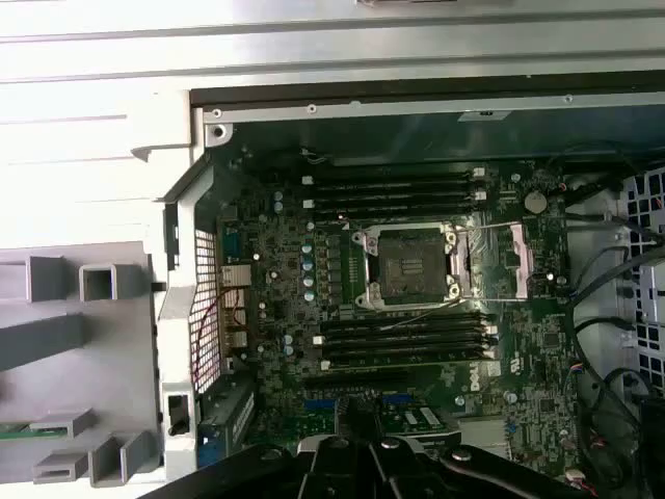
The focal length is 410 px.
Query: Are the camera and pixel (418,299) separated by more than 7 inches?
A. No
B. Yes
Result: B
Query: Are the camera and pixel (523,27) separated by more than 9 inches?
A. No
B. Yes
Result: B
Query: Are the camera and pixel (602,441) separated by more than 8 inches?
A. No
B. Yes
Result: B
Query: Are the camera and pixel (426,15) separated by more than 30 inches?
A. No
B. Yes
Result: A
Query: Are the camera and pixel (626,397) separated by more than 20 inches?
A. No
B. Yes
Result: A
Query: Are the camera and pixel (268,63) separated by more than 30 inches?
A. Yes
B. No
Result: B
